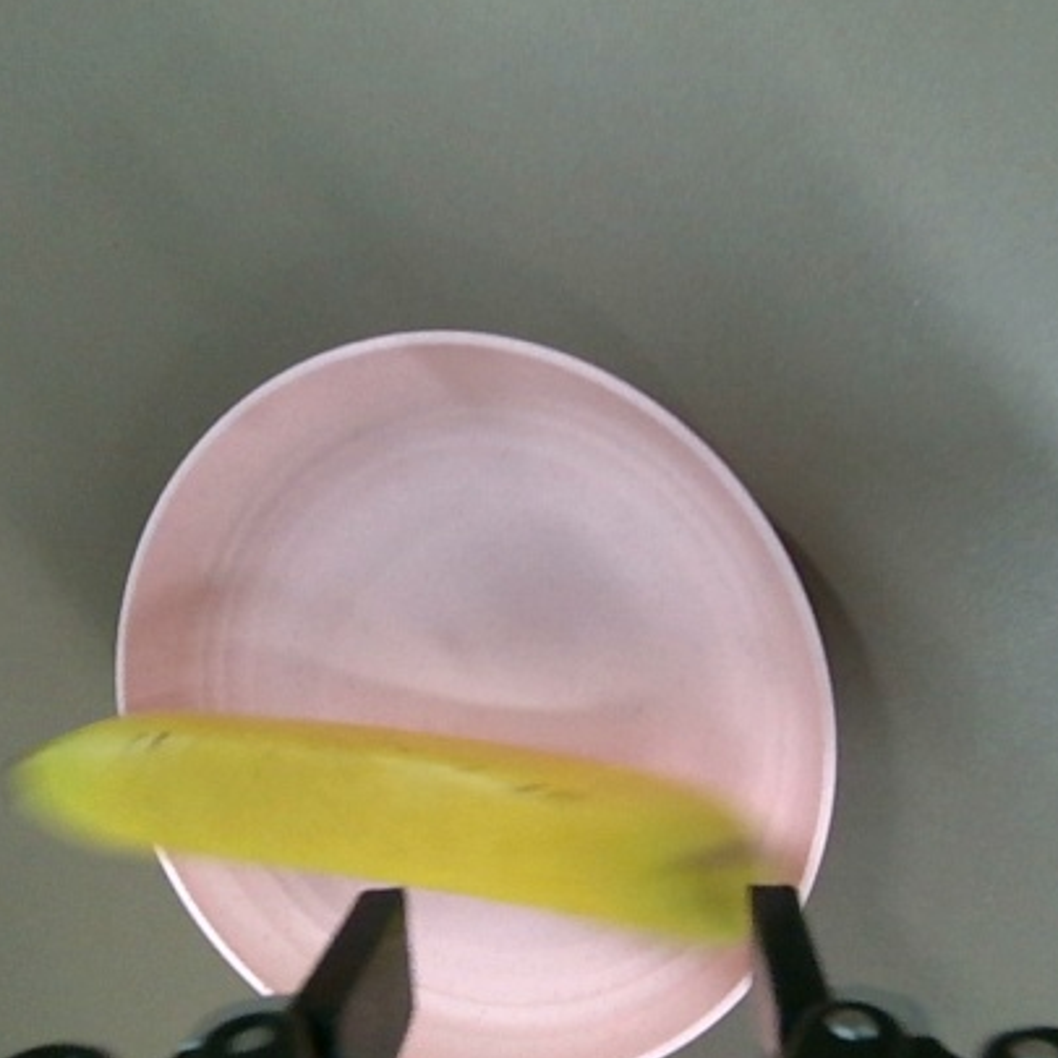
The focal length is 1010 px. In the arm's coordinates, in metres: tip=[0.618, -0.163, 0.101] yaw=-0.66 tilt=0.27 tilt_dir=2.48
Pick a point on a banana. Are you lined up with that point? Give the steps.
Banana: pixel (356, 800)
Where the gripper would land: (665, 817)
Error right in the picture: about -0.069 m
Error up in the picture: about 0.002 m
Picture right, in the arm's axes = (cos(yaw), sin(yaw)) = (cos(-0.66), sin(-0.66)) = (0.790, -0.613)
Picture up, in the arm's axes = (-sin(yaw), cos(yaw)) = (0.613, 0.790)
Move = error right * picture right + error up * picture up = -0.069 * (0.790, -0.613) + 0.002 * (0.613, 0.790) = (-0.053, 0.044) m
Goal = tip + move = (0.618, -0.163) + (-0.053, 0.044) = (0.565, -0.119) m
Length of the move = sqrt((-0.053)^2 + 0.044^2) = 0.069 m
Lined up (within 0.02 m)? 0.069 >= 0.02, so no
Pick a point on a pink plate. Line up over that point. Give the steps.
Pink plate: pixel (442, 531)
Where the gripper would land: (665, 817)
Error right in the picture: about -0.068 m
Error up in the picture: about 0.060 m
Picture right, in the arm's axes = (cos(yaw), sin(yaw)) = (cos(-0.66), sin(-0.66)) = (0.790, -0.613)
Picture up, in the arm's axes = (-sin(yaw), cos(yaw)) = (0.613, 0.790)
Move = error right * picture right + error up * picture up = -0.068 * (0.790, -0.613) + 0.060 * (0.613, 0.790) = (-0.017, 0.089) m
Goal = tip + move = (0.618, -0.163) + (-0.017, 0.089) = (0.601, -0.074) m
Length of the move = sqrt((-0.017)^2 + 0.089^2) = 0.091 m
Lined up before the move (within 0.02 m)? 0.091 >= 0.02, so no
